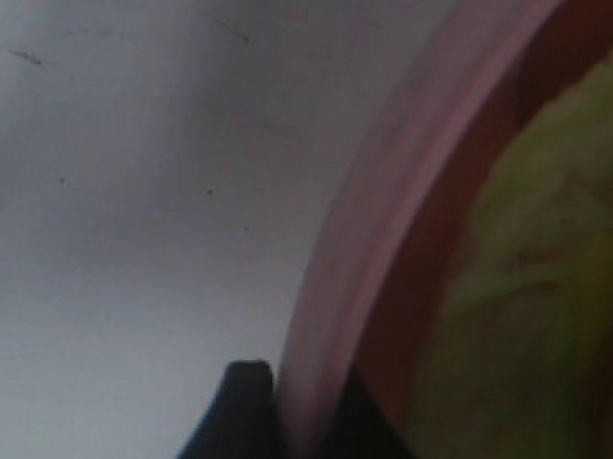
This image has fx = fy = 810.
From this vantage point, how far off is the spot at pixel (315,4)?
(a) 0.177 metres
(b) 0.097 metres
(c) 0.322 metres
(d) 0.053 metres
=> (a)
how far away is the spot at pixel (122,141) from the camera in this shot
(a) 1.105 metres
(b) 0.595 metres
(c) 0.320 metres
(d) 0.172 metres
=> (d)
what depth is the spot at pixel (292,148) at
(a) 0.065 metres
(b) 0.110 metres
(c) 0.186 metres
=> (c)
What's the depth to the spot at pixel (206,255)?
(a) 0.187 metres
(b) 0.935 metres
(c) 0.320 metres
(d) 0.547 metres
=> (a)
Which is more close to camera, the spot at pixel (326,356) or the spot at pixel (206,328)?
(a) the spot at pixel (206,328)
(b) the spot at pixel (326,356)
=> (b)
Depth to the spot at pixel (98,175), please.
(a) 0.262 metres
(b) 0.598 metres
(c) 0.173 metres
(d) 0.396 metres
=> (c)
how far between the spot at pixel (326,356) and the spot at pixel (98,175)
(a) 0.088 metres
(b) 0.187 metres
=> (a)
